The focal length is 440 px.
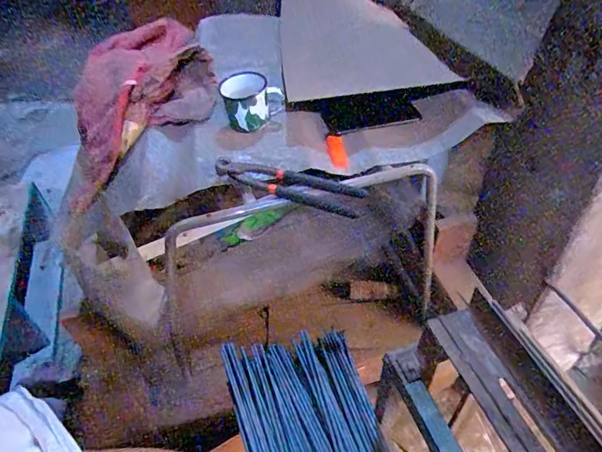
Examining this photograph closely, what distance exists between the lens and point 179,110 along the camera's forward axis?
0.800 metres

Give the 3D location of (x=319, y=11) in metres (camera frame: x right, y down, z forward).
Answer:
(0.042, -0.475, 0.976)

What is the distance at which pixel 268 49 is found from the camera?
3.122ft

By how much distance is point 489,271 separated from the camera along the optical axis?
856 mm

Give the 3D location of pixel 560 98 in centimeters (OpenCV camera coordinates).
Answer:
(40.9, -20.1, 69.2)

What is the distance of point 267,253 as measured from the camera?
105.3 cm

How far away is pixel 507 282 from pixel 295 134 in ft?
1.615

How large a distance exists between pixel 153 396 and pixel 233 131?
53.1 centimetres

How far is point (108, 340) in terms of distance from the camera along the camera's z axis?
810 millimetres

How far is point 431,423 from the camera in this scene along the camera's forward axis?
48.6cm

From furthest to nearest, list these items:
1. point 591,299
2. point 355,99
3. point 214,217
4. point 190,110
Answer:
point 591,299, point 190,110, point 355,99, point 214,217

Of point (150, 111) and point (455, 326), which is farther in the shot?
point (150, 111)

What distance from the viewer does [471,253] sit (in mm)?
873

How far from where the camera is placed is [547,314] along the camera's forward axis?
89.6 centimetres

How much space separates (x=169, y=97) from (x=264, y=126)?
0.227 meters

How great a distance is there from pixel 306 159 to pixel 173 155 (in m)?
0.255

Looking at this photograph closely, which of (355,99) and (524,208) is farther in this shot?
(524,208)

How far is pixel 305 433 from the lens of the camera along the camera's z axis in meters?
0.618

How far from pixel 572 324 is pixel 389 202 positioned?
1.630 feet

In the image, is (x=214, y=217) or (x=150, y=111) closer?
(x=214, y=217)

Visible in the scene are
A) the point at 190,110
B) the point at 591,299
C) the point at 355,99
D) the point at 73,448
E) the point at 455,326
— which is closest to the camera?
the point at 73,448

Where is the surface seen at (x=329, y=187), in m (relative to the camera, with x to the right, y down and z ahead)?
(0.042, -0.057, 0.652)

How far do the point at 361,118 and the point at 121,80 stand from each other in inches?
17.34
